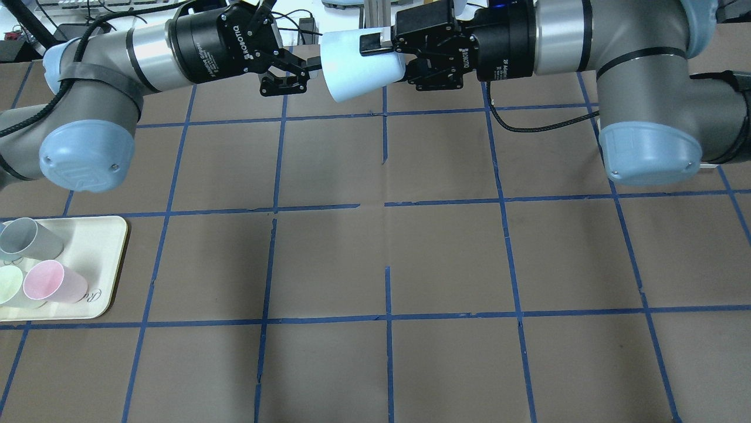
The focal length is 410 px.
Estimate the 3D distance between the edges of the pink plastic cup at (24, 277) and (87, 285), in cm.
10.2
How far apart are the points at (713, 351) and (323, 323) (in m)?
0.712
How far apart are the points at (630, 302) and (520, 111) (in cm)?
46.9
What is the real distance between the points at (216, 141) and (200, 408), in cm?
58.0
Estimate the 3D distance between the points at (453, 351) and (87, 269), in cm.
77.1
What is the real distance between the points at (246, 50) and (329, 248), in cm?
46.3
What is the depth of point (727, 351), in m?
0.734
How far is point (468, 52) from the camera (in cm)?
43.5
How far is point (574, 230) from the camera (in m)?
0.840
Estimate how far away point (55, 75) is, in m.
0.452
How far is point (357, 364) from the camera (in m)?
0.756
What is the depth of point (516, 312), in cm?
77.8
